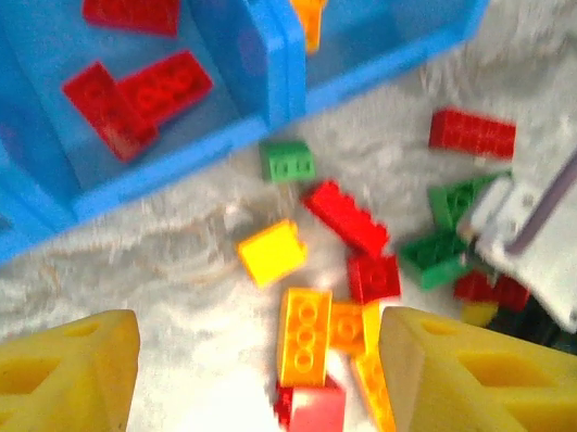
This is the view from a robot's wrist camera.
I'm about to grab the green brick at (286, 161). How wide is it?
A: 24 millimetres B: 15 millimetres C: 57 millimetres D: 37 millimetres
D

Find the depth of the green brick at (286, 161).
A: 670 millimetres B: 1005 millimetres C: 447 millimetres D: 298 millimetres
D

